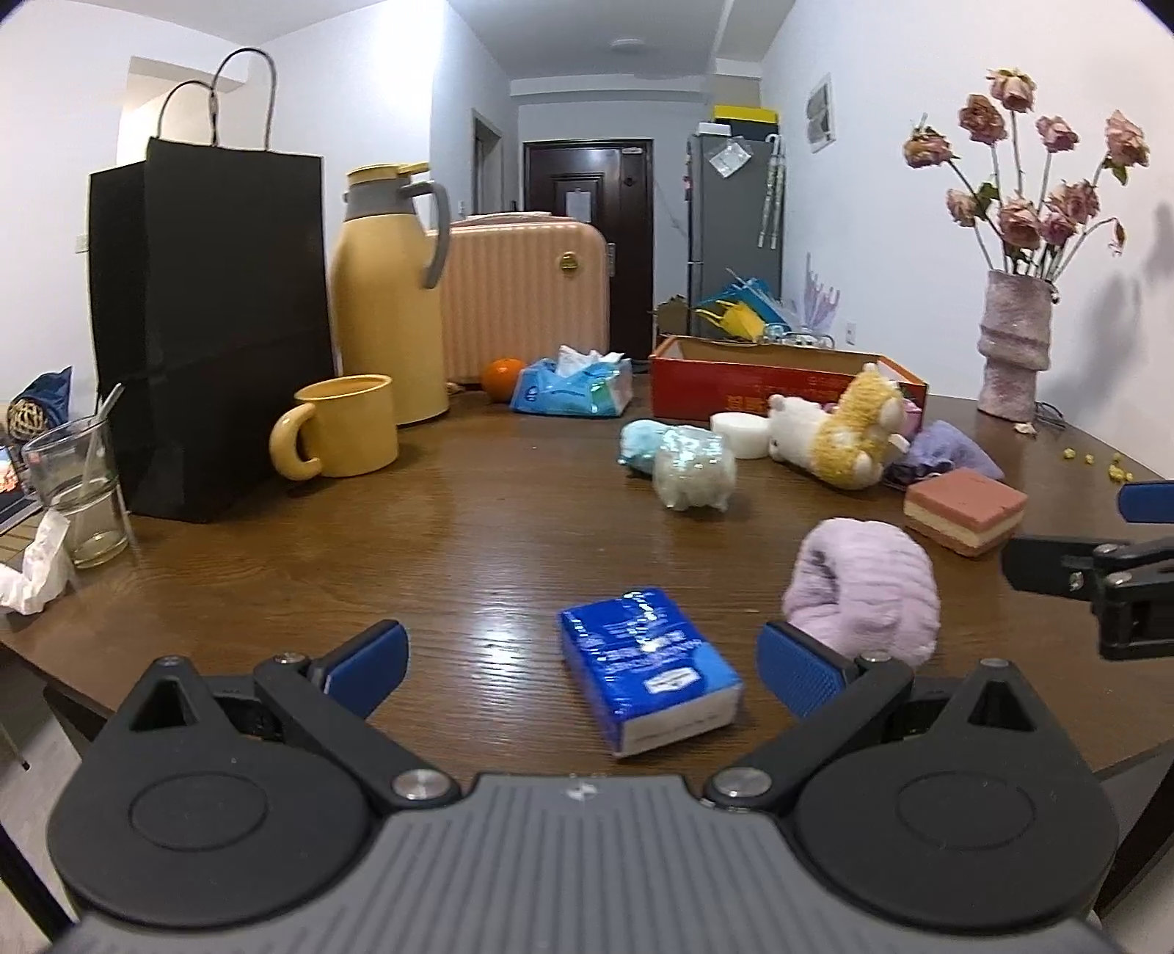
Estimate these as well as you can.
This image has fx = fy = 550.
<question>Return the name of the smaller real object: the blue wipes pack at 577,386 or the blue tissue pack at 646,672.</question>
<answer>The blue tissue pack.</answer>
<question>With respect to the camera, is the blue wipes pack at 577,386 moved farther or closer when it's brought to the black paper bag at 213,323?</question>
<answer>Closer.</answer>
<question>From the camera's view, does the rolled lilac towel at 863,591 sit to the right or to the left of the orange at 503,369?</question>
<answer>Right.</answer>
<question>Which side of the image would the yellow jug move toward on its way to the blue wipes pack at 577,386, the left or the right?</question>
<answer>Right.</answer>
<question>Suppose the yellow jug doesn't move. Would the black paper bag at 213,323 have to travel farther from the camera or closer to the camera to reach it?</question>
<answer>Farther.</answer>
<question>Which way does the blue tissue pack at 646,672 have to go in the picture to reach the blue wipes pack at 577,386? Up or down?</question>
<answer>Up.</answer>
